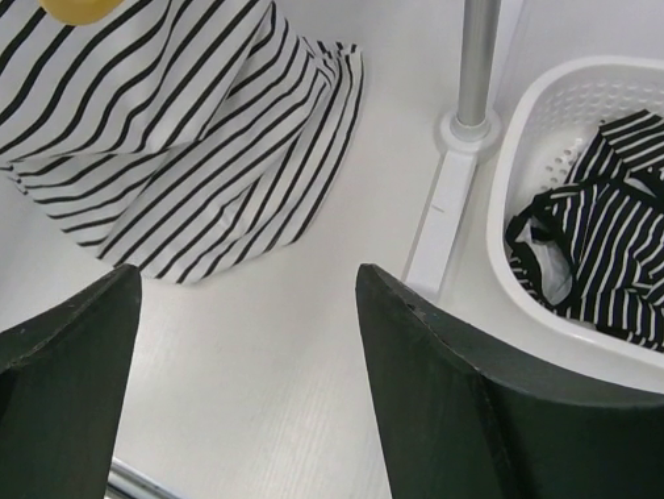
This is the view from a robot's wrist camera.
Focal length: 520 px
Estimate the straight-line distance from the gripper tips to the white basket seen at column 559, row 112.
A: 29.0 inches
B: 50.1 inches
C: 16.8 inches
C
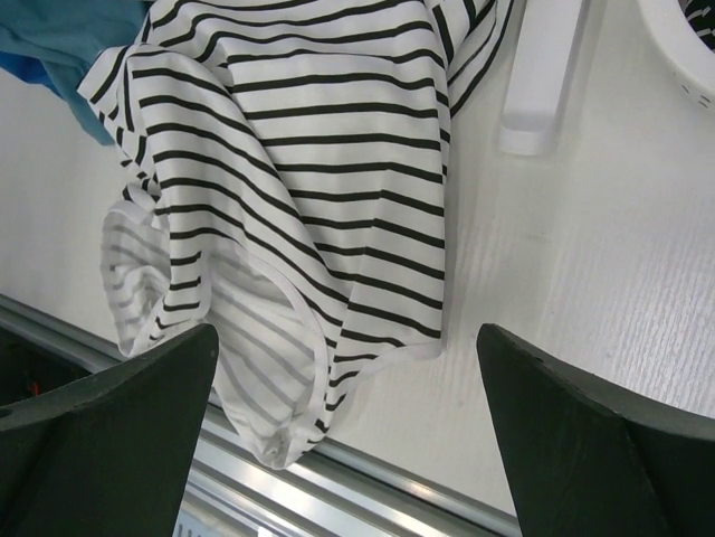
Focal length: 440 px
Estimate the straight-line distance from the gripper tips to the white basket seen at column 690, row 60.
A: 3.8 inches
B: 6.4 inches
B
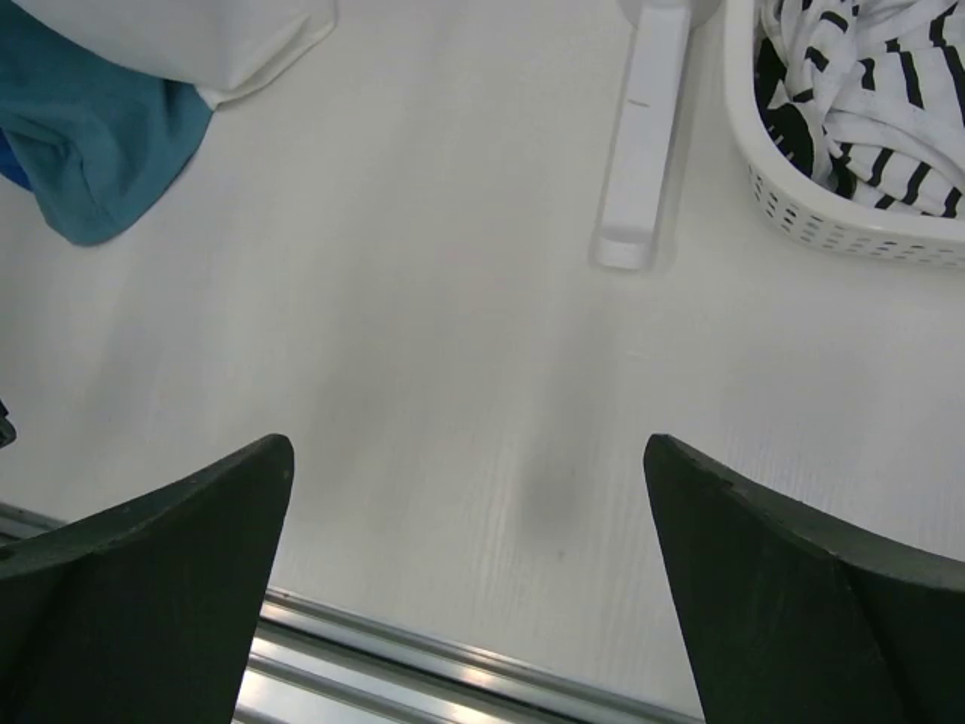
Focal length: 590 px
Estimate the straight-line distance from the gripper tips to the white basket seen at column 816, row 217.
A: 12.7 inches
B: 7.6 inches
B
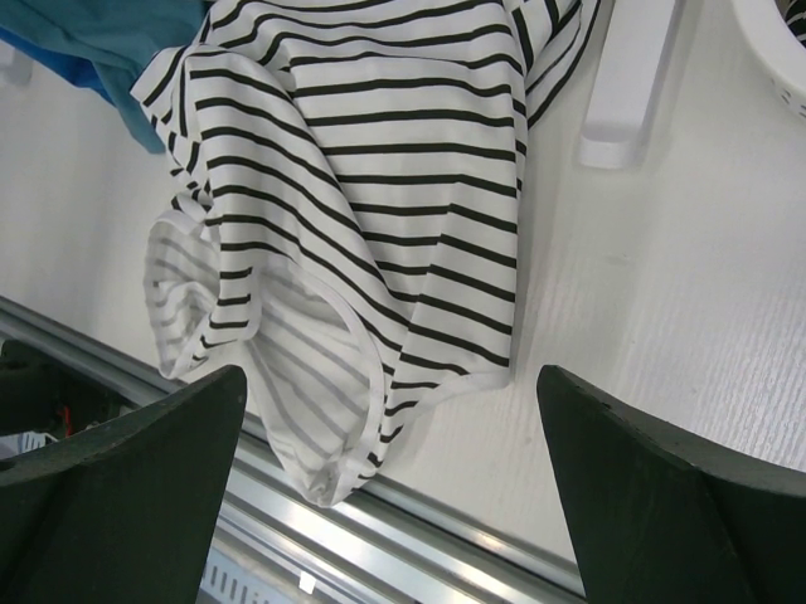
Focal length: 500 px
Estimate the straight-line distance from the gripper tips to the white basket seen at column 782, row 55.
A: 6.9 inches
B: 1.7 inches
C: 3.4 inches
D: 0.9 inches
A
